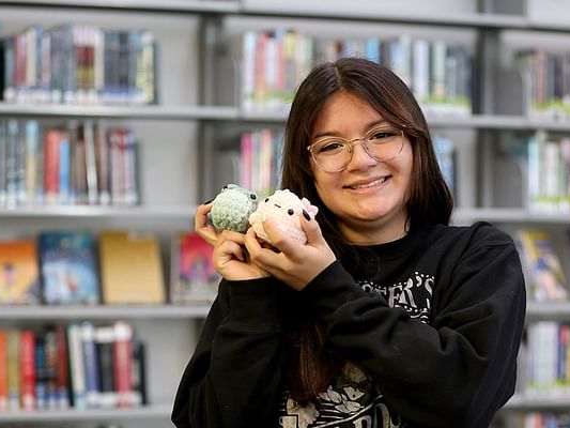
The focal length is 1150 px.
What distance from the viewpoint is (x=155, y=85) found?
3.65 metres

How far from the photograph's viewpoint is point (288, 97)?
366 centimetres

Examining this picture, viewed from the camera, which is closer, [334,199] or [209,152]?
[334,199]

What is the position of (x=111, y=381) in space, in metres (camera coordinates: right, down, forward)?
(-0.54, 0.52, 3.62)

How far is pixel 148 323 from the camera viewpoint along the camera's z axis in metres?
3.88

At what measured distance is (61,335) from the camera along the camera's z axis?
360cm

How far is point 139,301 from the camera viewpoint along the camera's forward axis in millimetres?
3677

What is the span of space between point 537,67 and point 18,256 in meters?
1.83

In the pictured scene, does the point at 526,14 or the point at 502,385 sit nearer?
the point at 502,385

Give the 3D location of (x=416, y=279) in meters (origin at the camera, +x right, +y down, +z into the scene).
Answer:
(0.14, 0.07, 1.25)

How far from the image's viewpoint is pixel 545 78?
3890 millimetres

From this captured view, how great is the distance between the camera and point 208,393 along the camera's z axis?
1214 mm

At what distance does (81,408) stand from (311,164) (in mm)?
2473

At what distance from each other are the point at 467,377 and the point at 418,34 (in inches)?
120

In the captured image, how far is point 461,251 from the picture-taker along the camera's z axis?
1.26 metres

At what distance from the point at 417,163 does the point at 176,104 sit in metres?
2.69

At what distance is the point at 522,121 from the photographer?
383 centimetres

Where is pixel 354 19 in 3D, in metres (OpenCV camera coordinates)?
(0.23, -0.65, 3.86)

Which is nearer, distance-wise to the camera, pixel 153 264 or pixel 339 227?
pixel 339 227

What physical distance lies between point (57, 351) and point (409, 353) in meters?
2.62

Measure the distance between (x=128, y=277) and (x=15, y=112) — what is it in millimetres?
627
